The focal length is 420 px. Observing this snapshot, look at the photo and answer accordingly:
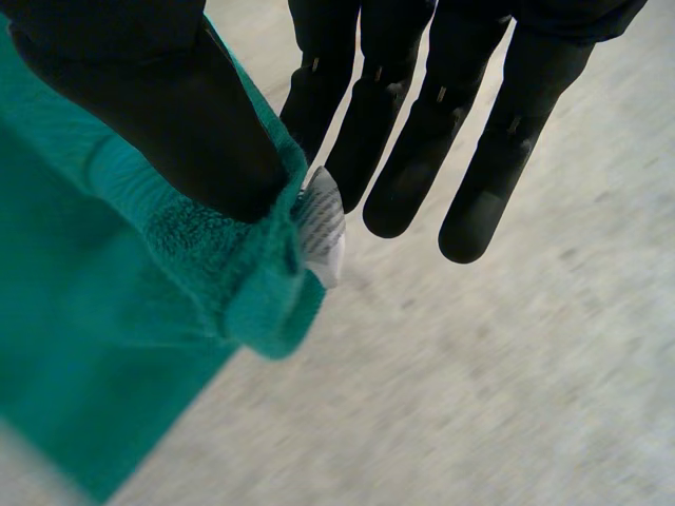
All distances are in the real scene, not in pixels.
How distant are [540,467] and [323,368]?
29.9 centimetres

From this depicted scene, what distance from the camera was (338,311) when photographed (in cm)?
53.6

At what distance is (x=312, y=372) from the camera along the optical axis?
505mm

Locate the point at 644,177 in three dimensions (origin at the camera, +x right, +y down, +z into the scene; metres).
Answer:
(0.509, -0.118, 0.673)

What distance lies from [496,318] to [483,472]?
19.3 centimetres

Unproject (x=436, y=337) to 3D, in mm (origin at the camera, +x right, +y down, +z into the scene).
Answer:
(135, 116, 547)

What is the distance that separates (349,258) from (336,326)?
3.63 inches

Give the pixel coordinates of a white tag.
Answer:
(322,221)

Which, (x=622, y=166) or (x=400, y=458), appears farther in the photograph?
(x=622, y=166)

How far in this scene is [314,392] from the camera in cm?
49.9

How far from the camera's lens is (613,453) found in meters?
0.528

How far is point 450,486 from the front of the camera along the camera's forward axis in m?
0.493

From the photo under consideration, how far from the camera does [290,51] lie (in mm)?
662

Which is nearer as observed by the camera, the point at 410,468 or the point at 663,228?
the point at 410,468

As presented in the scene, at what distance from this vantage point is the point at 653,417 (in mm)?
549

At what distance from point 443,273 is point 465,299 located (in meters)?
0.046

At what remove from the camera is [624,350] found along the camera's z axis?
57.7cm
